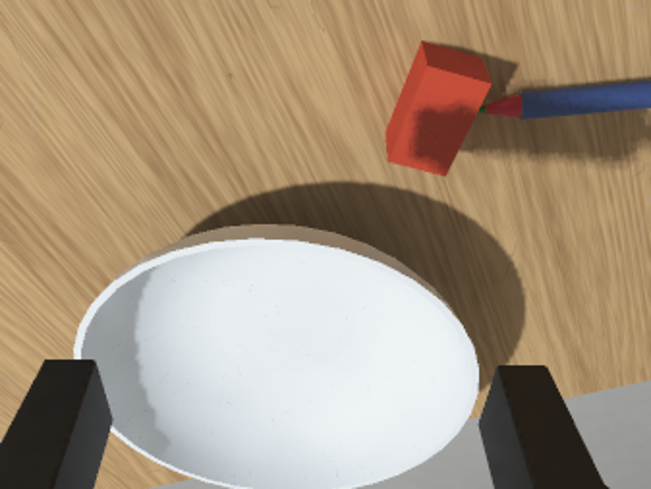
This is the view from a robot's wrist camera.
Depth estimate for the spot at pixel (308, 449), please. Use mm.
~335 mm.
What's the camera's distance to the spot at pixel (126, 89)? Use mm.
~231 mm.
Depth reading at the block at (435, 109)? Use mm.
~212 mm.
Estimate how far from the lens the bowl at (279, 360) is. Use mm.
~321 mm.
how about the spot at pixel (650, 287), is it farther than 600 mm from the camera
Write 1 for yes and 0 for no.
0
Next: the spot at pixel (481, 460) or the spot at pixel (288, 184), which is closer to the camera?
The spot at pixel (288, 184).
